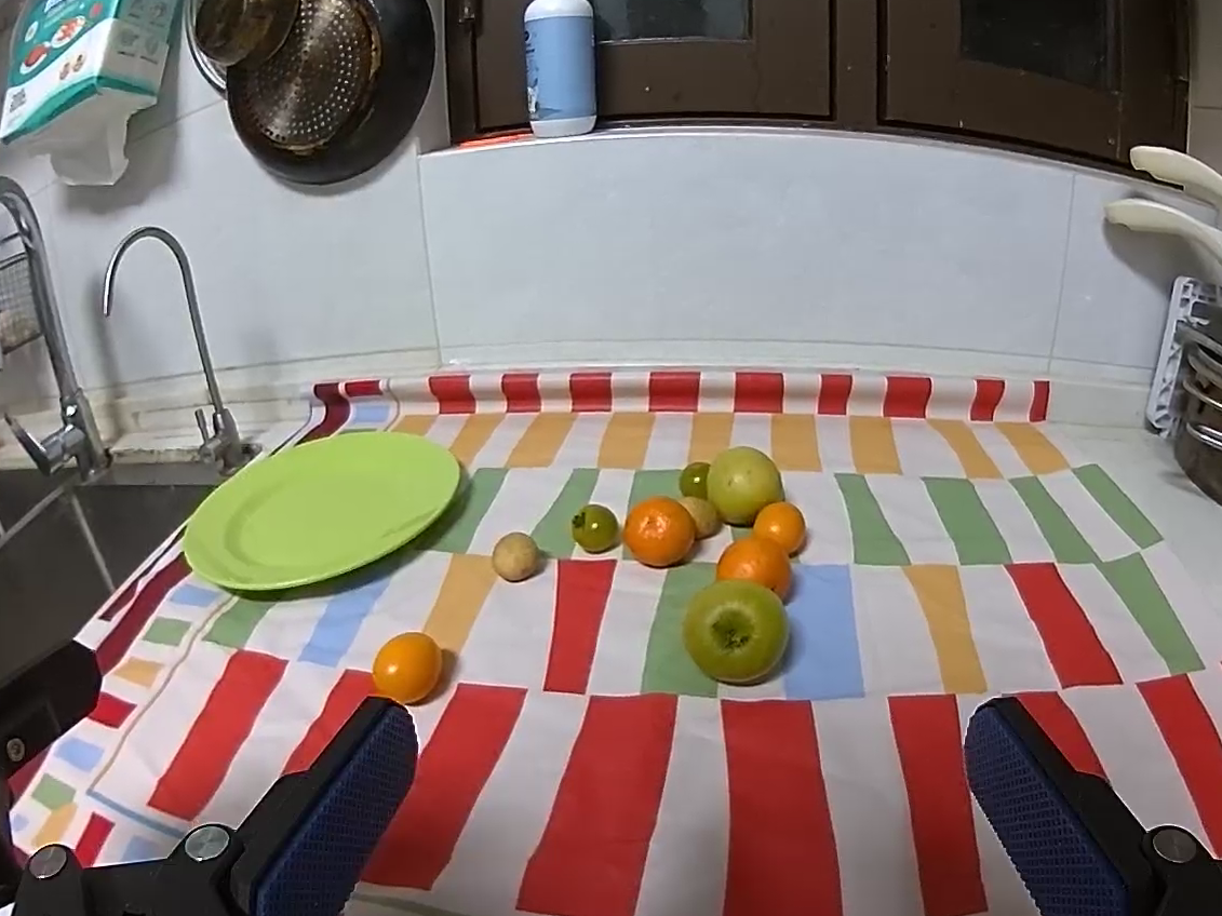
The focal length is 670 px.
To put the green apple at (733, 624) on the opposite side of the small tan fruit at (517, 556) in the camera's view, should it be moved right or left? left
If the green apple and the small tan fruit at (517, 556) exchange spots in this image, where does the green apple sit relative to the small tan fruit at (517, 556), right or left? left
